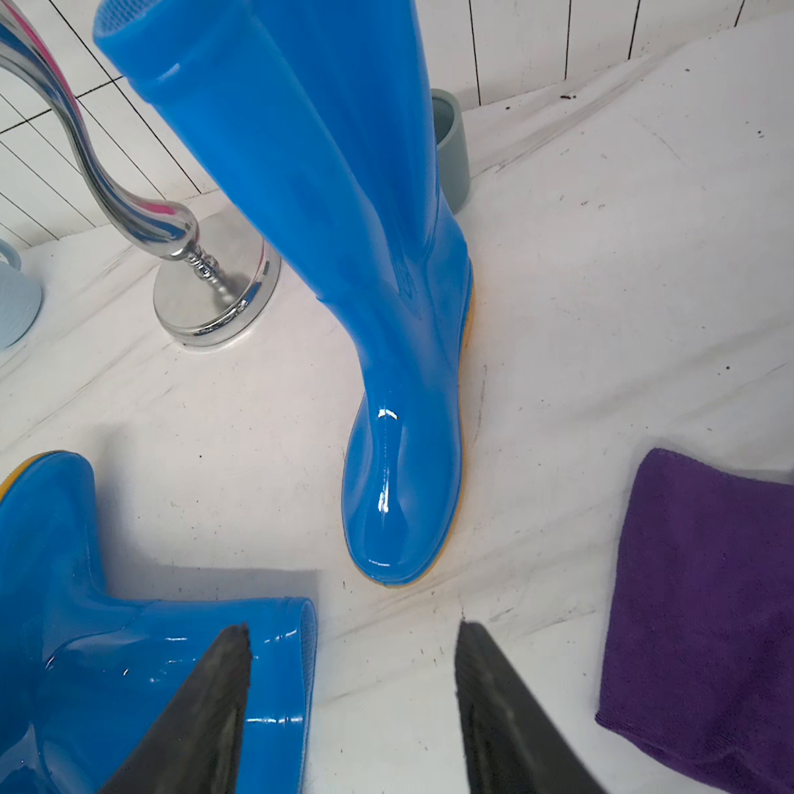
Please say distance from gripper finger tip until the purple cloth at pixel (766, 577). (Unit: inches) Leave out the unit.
9.2

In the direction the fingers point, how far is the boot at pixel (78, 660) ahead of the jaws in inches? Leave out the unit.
6.3

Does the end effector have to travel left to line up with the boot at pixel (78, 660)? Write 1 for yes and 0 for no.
1

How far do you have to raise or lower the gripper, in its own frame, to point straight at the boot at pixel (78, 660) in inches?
down: 9.5

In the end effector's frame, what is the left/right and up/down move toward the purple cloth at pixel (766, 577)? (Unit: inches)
right: 7.8 and down: 3.2

